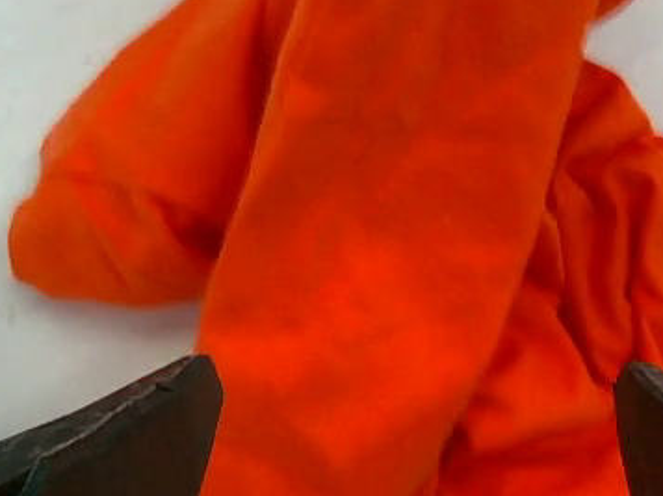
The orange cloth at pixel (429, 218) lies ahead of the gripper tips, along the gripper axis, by 4.3 centimeters.
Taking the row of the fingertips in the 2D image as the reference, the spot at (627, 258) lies above it.
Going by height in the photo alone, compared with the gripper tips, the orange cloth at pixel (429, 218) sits higher.
